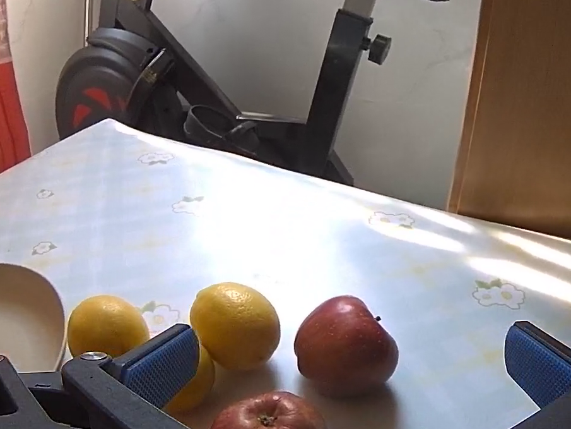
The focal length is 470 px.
Calculate the distance from the exercise bike @ (133, 74) to the red apple @ (343, 348).
[1] 157.1 inches
[2] 97.3 inches
[3] 37.4 inches
[4] 60.3 inches
-> [3] 37.4 inches
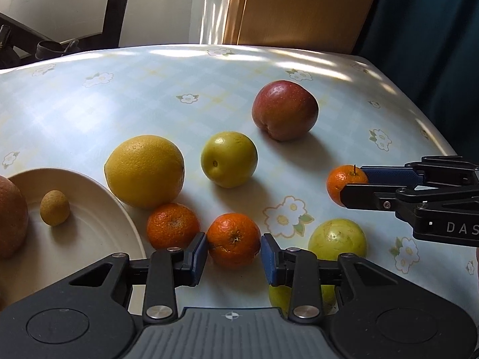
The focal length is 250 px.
Calculate the distance from the green fruit @ (229, 159) to the lemon @ (143, 171).
[1] 3.8 inches
[2] 1.8 inches
[3] 5.6 inches
[4] 2.6 inches
-> [4] 2.6 inches
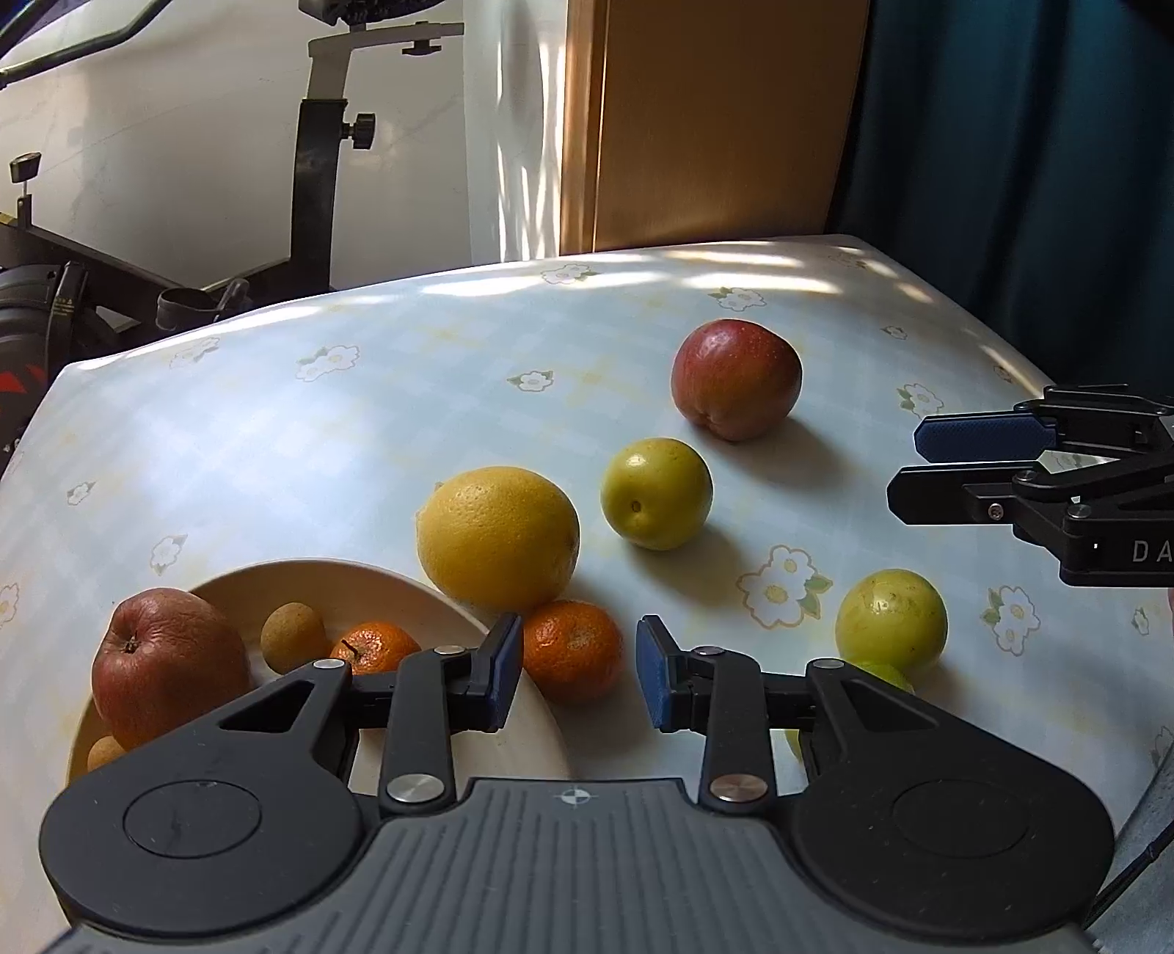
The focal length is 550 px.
Calculate the distance from the green fruit @ (658, 485) to the tangerine @ (572, 647).
[1] 2.9 inches
[2] 0.3 inches
[3] 1.4 inches
[4] 0.7 inches
-> [1] 2.9 inches
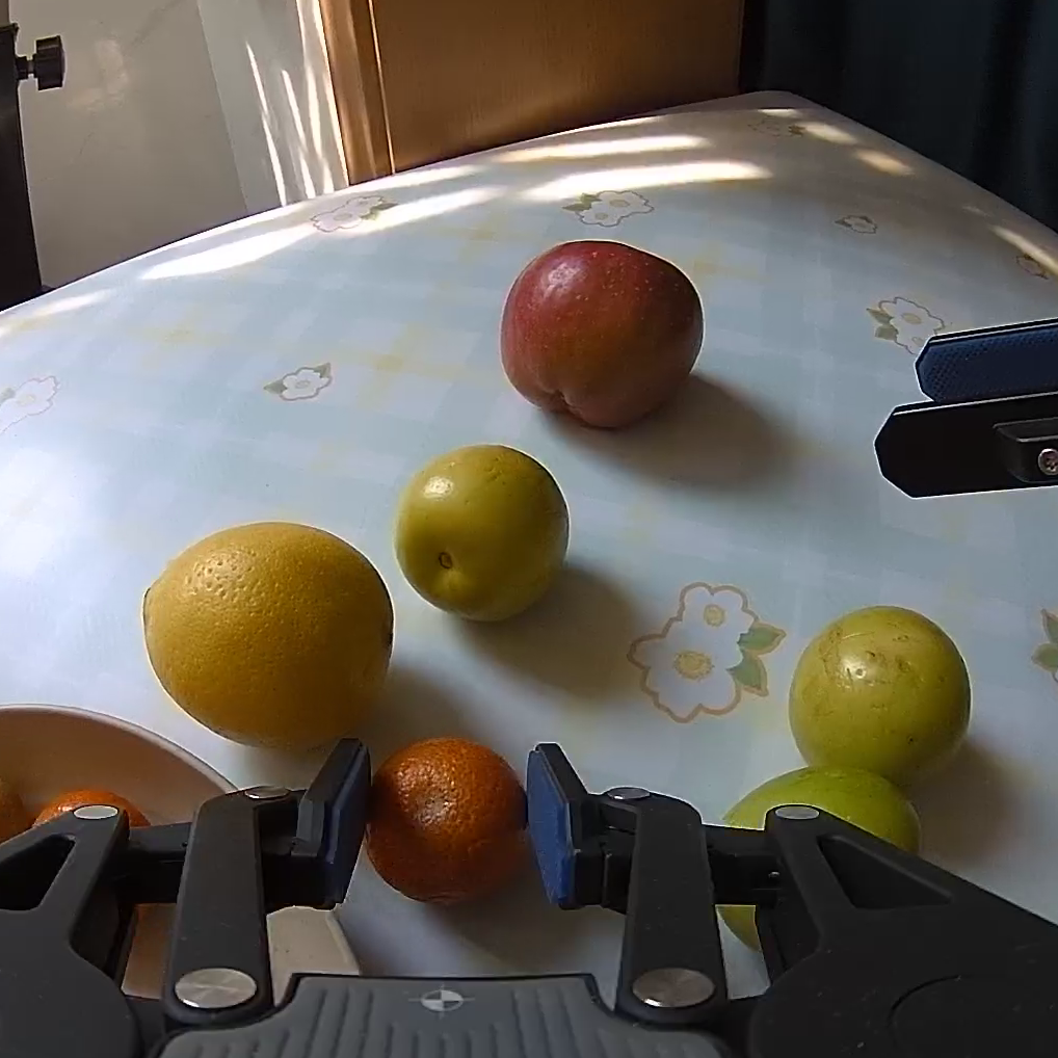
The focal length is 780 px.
Calculate the distance from the green fruit @ (882, 695) to the red apple @ (600, 334).
[1] 5.3 inches
[2] 3.3 inches
-> [1] 5.3 inches
